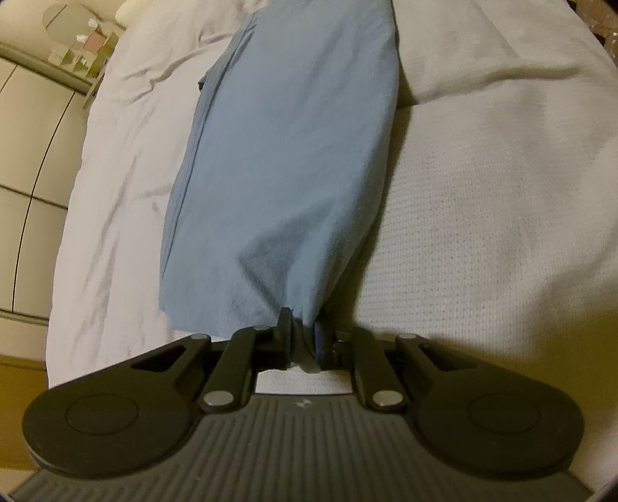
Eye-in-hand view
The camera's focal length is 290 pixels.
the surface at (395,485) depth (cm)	3.6
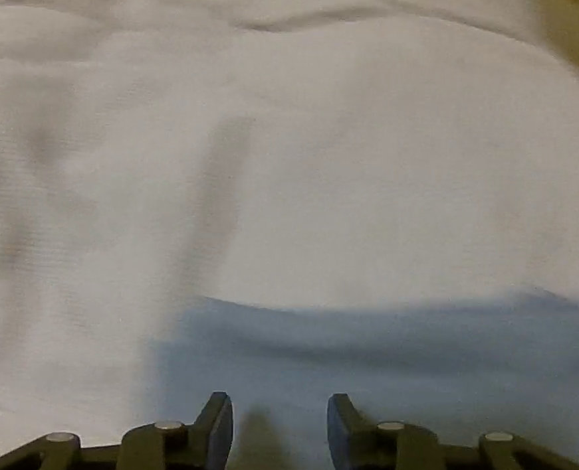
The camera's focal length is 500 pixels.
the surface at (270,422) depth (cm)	17.4
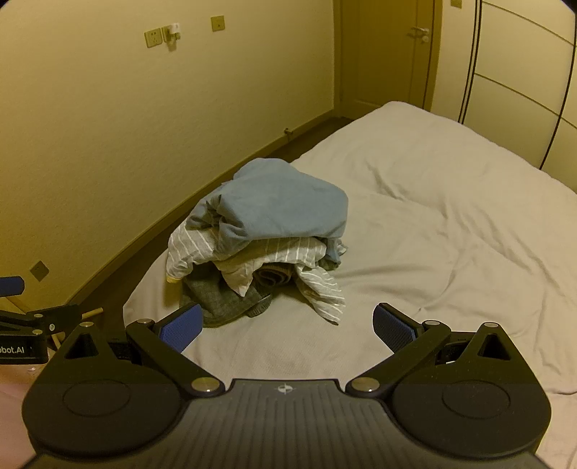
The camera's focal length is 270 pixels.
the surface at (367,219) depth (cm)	64.2
